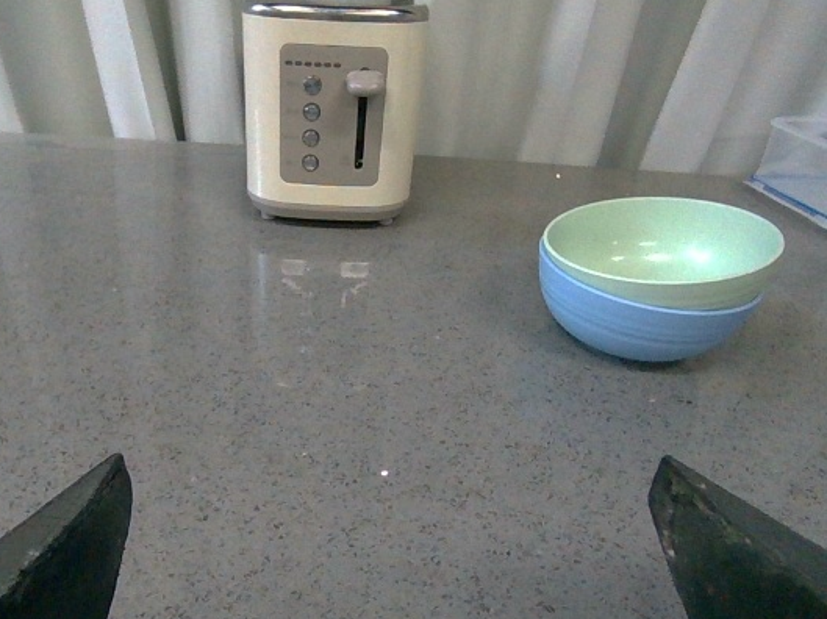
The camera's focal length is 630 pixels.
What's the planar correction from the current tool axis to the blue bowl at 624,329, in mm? Right 168 mm, then down 105 mm
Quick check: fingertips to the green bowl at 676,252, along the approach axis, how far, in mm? About 334 mm
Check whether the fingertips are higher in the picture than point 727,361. No
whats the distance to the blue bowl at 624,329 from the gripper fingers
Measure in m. About 0.315 m
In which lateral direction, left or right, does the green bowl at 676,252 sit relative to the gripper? Right
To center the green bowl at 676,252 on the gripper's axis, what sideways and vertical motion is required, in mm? Right 239 mm, then down 92 mm
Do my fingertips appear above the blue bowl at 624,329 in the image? No
